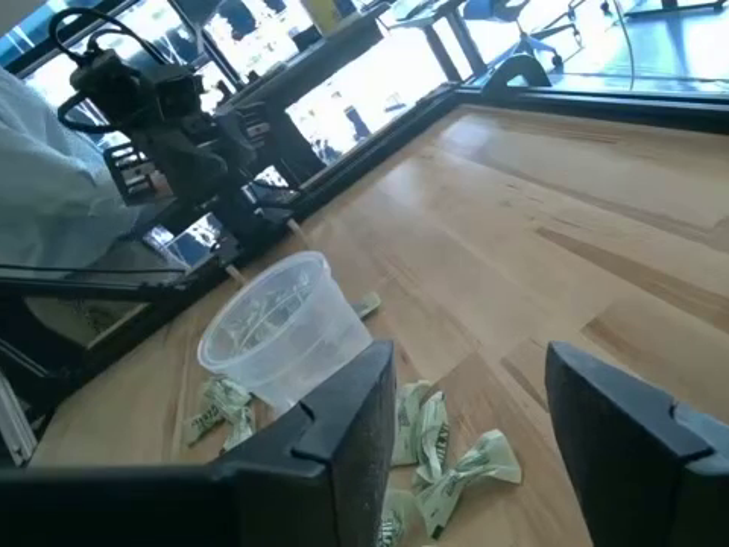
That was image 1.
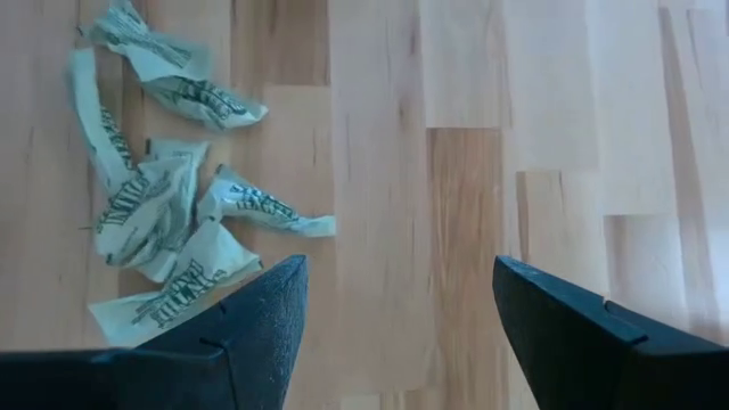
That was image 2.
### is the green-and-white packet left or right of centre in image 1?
right

